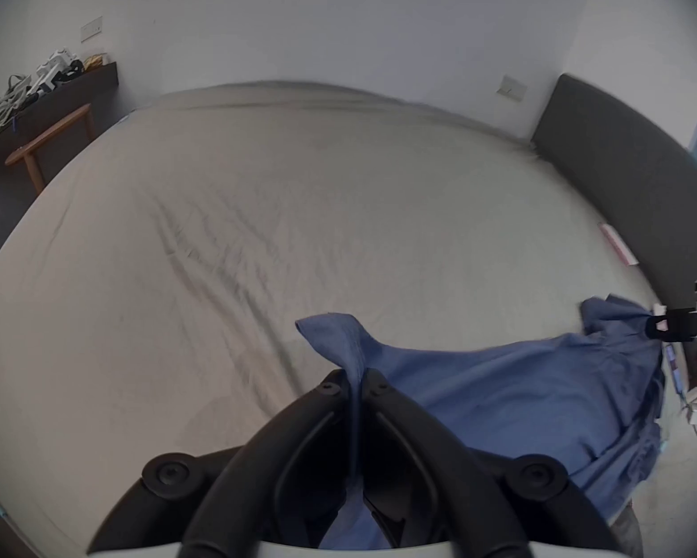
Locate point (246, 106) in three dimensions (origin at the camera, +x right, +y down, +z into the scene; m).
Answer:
(-0.331, -0.541, 0.640)

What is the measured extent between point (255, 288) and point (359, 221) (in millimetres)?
186

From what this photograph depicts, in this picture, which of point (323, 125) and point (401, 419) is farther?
point (323, 125)

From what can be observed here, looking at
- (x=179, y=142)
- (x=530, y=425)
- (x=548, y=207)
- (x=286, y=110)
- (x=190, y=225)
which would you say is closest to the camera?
(x=530, y=425)

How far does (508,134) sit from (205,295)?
59.41 inches

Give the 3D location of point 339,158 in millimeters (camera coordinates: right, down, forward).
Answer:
(-19, -251, 489)

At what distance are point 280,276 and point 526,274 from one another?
398 millimetres

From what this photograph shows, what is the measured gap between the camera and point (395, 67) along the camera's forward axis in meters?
0.828

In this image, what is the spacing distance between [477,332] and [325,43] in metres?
1.145

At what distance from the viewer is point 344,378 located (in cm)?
10.6

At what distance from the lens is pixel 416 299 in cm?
30.7

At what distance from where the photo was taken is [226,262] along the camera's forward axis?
29.2 centimetres

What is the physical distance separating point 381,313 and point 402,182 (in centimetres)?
30.3

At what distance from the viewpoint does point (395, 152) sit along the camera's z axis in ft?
1.812

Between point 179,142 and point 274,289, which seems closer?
point 274,289

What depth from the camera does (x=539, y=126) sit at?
3.141 feet

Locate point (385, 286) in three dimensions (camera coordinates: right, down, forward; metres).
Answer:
(0.045, 0.009, 0.311)

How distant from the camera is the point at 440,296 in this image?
0.315m

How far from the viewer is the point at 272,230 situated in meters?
0.336

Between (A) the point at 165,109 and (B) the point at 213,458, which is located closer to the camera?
(B) the point at 213,458

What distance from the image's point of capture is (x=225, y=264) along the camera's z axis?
0.950ft

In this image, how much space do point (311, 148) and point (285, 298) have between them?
377mm

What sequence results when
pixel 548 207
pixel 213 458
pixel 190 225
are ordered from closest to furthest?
pixel 213 458, pixel 190 225, pixel 548 207
